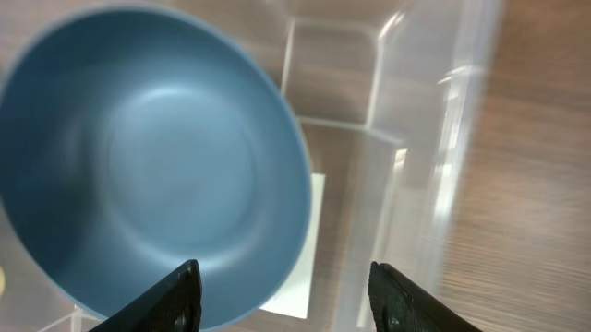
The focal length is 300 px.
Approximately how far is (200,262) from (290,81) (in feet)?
0.510

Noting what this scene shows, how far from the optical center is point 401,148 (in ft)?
0.733

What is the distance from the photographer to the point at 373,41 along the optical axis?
0.707ft

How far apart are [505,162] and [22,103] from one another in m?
0.322

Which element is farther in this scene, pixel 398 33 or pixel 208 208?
pixel 208 208

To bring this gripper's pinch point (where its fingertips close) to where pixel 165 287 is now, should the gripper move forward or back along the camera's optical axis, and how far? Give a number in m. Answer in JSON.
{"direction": "back", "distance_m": 0.023}

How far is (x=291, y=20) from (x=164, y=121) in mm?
122

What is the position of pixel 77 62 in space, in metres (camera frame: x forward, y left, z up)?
(0.188, 0.137, 0.065)

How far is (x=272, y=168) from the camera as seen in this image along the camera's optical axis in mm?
209

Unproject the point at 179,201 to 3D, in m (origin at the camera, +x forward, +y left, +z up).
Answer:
(0.239, 0.090, -0.029)

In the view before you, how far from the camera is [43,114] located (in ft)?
0.629

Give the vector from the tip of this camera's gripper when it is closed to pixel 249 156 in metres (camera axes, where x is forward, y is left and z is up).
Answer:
(0.124, 0.031, 0.041)

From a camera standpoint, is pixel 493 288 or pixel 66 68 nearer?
pixel 66 68

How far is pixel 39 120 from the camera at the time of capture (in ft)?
0.625

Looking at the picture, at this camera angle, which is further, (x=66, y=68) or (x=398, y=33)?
(x=398, y=33)

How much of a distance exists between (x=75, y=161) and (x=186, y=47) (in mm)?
118

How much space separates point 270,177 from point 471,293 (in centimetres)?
17.9

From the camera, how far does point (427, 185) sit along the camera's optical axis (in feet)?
0.734

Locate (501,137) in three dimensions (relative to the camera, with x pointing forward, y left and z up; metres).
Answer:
(0.213, -0.150, 0.019)

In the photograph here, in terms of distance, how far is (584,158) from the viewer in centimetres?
20.7

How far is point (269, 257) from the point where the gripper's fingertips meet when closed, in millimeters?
118

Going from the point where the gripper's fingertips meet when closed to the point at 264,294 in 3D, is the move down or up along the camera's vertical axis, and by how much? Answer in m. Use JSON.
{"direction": "down", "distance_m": 0.050}

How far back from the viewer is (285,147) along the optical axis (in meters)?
0.192

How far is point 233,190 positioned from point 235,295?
0.245ft

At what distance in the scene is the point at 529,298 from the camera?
0.223 metres
